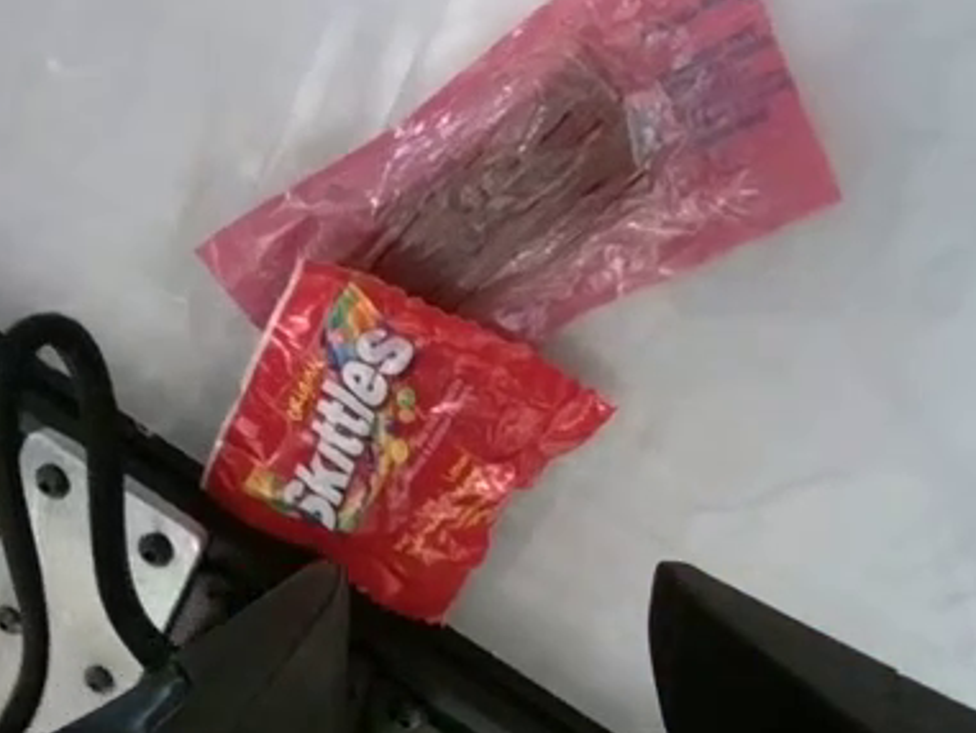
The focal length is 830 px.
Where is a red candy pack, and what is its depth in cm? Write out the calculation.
Location: (403, 416)
Opposite edges: (257, 354), (502, 504)
Size in pixels = sqrt((502 - 257)^2 + (504 - 354)^2) = 287 px
Physical size ≈ 6.1 cm
Distance from the camera = focal length * physical size / size in pixels = 830 * 6.1 / 287 = 17.6 cm
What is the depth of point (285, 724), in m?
0.07
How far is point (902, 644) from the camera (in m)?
0.18
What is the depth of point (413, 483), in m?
0.18
